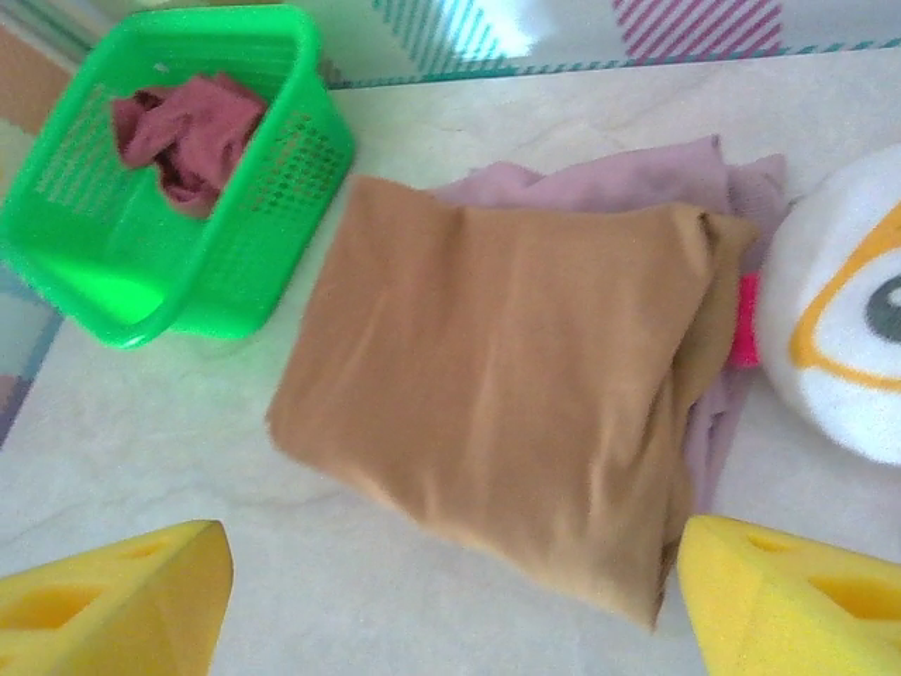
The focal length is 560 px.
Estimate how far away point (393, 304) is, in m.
0.303
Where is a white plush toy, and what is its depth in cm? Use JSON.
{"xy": [845, 309], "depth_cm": 18.2}
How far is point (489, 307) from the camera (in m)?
0.272
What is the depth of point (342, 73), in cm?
48.9
